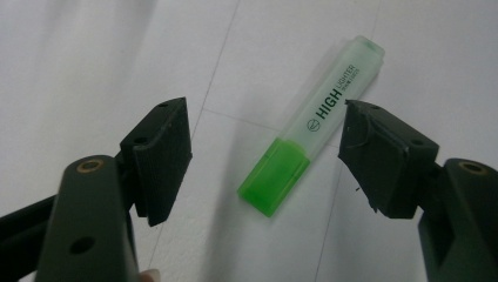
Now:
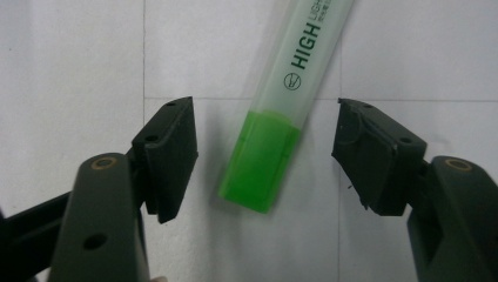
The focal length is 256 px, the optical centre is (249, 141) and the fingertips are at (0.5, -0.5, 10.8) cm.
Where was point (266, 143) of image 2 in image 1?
[283, 163]
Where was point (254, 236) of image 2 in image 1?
[255, 237]
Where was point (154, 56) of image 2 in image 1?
[219, 82]
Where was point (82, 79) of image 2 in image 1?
[162, 83]
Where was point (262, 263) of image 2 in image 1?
[256, 261]
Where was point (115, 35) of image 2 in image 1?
[196, 61]
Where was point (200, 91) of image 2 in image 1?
[244, 115]
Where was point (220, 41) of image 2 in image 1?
[268, 85]
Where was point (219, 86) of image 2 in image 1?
[258, 115]
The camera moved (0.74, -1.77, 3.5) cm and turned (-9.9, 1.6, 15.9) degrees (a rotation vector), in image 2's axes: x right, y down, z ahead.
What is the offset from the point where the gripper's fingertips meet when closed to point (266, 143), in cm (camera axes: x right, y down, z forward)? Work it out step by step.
In image 1: (283, 163)
Lens distortion: small
Corrected for the turn = (283, 163) rotated by (9.9, -1.6, -15.9) degrees = (275, 110)
Shift in y = 110 - 143 = -33 px
Pixels from centre = 110 - 141 = -31 px
Depth = (focal length * move down - pixels from centre * move ahead) / shift = (256 * (-1.77) - (-31) * 3.5) / (-33) = (-453.12 - (-108.5)) / (-33) = -344.62 / (-33) = 10.4 cm
Right of the camera = (x - centre x) * depth / focal length = (266 - 249) * 10.4 / 256 = 0.7 cm
Down from the camera = (y - centre y) * depth / focal length = (143 - 141) * 10.4 / 256 = 0.1 cm
Offset = (right, down, depth) - fingertips = (0.7, 0.1, 10.4) - (0.5, -0.5, 10.8) = (0.2, 0.6, -0.4) cm
Between the fingers? yes
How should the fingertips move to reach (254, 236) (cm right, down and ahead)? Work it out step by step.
In image 1: (255, 237)
Lens distortion: small
Corrected for the turn = (255, 237) rotated by (9.9, -1.6, -15.9) degrees = (267, 186)
Shift in y = 186 - 236 = -50 px
Pixels from centre = 186 - 141 = 45 px
Depth = (focal length * move down - pixels from centre * move ahead) / shift = (256 * (-1.77) - 45 * 3.5) / (-50) = (-453.12 - 157.5) / (-50) = -610.62 / (-50) = 12.2 cm
Right of the camera = (x - centre x) * depth / focal length = (254 - 249) * 12.2 / 256 = 0.2 cm
Down from the camera = (y - centre y) * depth / focal length = (236 - 141) * 12.2 / 256 = 4.5 cm
Offset = (right, down, depth) - fingertips = (0.2, 4.5, 12.2) - (0.5, -0.5, 10.8) = (-0.3, 5.0, 1.4) cm
Between the fingers? no
